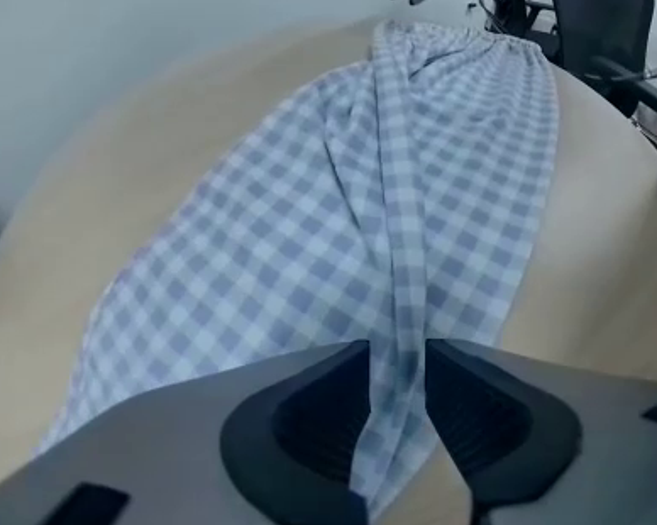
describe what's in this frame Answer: A gripper's two jaws are at a piece of checked fabric with a gathered edge, lying on a beige surface, with part of an office chair in the background.
What's the camera depth reading for the pants at 391,293? Round it. Answer: 13 cm
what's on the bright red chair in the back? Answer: The chair is black, not red.
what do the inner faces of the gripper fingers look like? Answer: They're dark with fine ridges.
